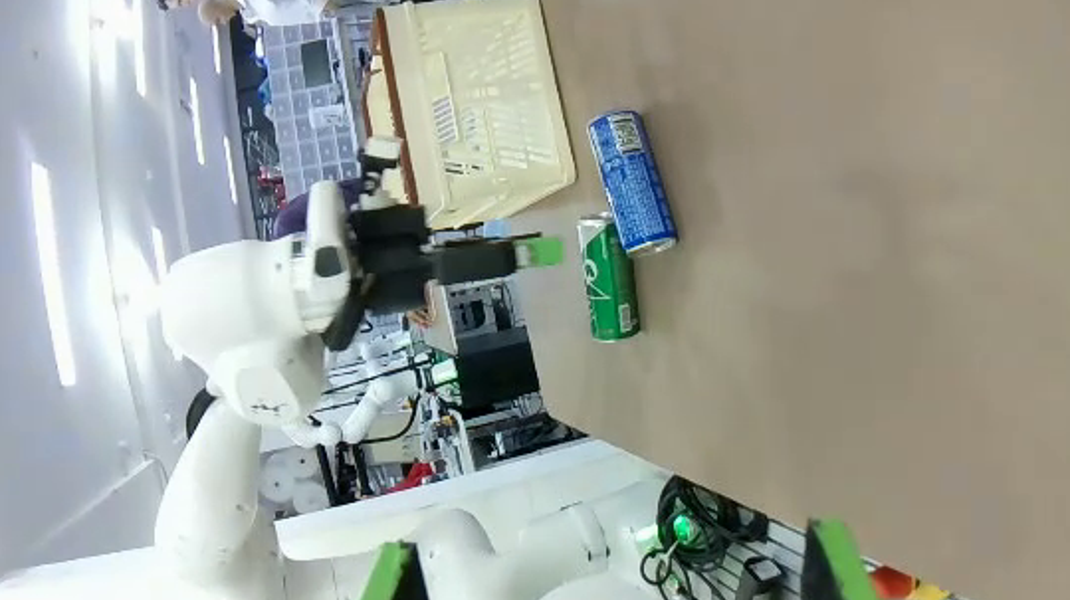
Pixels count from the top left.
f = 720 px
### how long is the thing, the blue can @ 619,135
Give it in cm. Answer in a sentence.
The span of the blue can @ 619,135 along its longest direction is 13.2 centimeters.

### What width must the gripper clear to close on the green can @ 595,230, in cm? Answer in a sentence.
The width across the green can @ 595,230 works out to 5.1 centimeters.

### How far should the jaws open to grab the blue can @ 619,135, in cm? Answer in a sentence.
Side to side, the width of the blue can @ 619,135 is about 5.2 centimeters.

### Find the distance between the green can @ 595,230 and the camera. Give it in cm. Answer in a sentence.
The camera is separated from the green can @ 595,230 by 72.0 centimeters.

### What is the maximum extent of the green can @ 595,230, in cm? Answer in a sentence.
The estimated length of the green can @ 595,230 is 12.9 centimeters.

